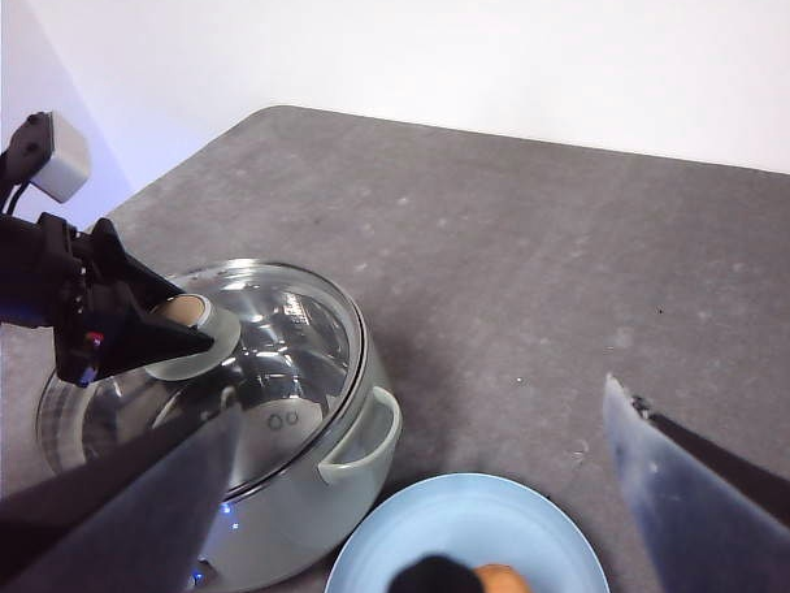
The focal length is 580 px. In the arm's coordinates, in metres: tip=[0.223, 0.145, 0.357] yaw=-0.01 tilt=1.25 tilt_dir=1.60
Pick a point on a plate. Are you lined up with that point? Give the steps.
Plate: pixel (477, 520)
Where the gripper would land, going straight down: below the picture
Gap right in the picture ~ 0.008 m
Gap up in the picture ~ 0.154 m
Picture right, in the arm's axes = (cos(yaw), sin(yaw)) = (cos(-0.01), sin(-0.01)) = (1.000, -0.010)
Picture up, in the arm's axes = (-sin(yaw), cos(yaw)) = (0.010, 1.000)
Move = gap right * picture right + gap up * picture up = 0.008 * (1.000, -0.010) + 0.154 * (0.010, 1.000) = (0.010, 0.154) m
Goal = tip + move = (0.223, 0.145) + (0.010, 0.154) = (0.233, 0.299) m
Distance to move = sqrt(0.010**2 + 0.154**2) = 0.154 m
Lined up (within 0.02 m)? 0.154 >= 0.02, so no
